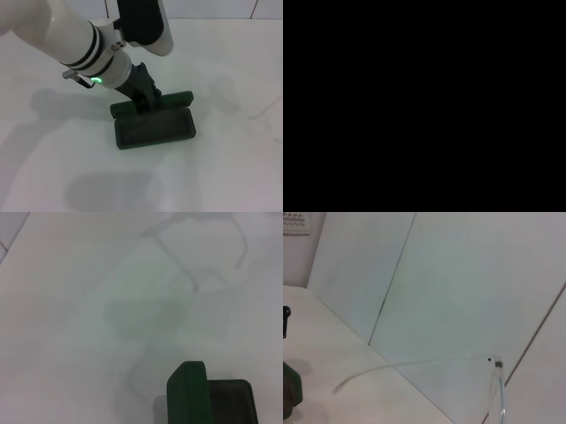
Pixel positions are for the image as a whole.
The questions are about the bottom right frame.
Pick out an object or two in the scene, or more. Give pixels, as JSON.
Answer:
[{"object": "clear glasses", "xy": [415, 364]}]

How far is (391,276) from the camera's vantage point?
26.75 inches

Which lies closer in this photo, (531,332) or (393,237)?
(531,332)

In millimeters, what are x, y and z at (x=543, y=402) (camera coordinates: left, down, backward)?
(-187, 134, -434)

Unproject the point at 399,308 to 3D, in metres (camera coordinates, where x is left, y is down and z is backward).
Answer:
(0.068, -0.024, -0.659)

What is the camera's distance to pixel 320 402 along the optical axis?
517 mm

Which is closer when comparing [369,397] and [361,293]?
[369,397]

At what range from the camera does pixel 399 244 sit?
2.168 ft

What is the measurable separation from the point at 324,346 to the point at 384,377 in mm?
176

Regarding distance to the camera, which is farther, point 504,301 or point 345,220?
point 345,220

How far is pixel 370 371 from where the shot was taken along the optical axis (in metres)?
0.660

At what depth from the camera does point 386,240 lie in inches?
27.51

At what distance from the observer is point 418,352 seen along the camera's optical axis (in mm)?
622

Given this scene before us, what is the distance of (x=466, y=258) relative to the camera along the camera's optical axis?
53.4cm

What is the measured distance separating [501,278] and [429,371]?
26.0cm

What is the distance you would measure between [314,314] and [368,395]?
404 millimetres

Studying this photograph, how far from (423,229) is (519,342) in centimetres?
33.2

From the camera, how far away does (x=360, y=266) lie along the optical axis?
770 millimetres
